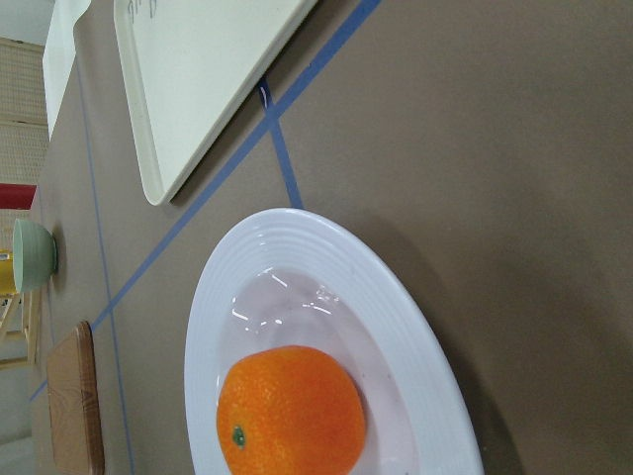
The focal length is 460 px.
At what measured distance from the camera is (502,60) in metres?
0.171

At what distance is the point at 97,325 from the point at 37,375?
0.593 m

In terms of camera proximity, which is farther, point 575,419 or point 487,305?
point 487,305

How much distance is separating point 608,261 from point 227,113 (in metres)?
0.244

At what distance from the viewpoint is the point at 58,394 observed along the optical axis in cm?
78.4

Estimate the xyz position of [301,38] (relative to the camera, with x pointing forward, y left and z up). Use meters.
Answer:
(0.263, 0.010, 0.114)

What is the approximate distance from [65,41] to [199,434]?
1.363 metres

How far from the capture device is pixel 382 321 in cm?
17.4

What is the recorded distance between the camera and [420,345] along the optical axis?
0.157 m

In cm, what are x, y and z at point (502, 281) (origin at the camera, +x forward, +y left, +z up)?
(17.3, -7.0, -1.7)

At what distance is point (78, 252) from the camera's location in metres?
0.709

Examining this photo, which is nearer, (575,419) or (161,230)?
(575,419)

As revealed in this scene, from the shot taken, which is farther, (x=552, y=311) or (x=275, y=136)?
(x=275, y=136)

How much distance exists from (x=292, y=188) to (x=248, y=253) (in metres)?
0.051

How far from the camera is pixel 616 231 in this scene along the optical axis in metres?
0.143

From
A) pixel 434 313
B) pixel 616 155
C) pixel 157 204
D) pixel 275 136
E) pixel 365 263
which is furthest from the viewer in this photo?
pixel 157 204

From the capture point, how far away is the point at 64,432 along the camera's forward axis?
750mm

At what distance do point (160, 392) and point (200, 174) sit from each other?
228mm

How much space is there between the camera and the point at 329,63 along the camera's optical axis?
0.805 ft

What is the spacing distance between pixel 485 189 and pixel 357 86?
9.0cm

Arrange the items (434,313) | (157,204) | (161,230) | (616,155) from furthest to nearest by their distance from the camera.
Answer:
(161,230), (157,204), (434,313), (616,155)

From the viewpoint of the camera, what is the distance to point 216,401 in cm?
29.1

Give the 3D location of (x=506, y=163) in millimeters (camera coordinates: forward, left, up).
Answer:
(170, -70, 27)
